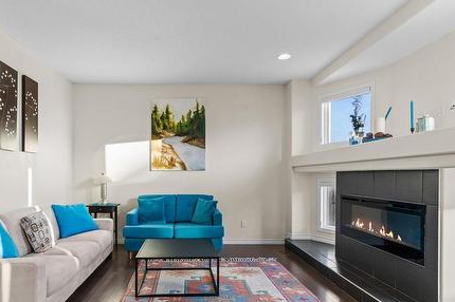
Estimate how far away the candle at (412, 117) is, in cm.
352.0
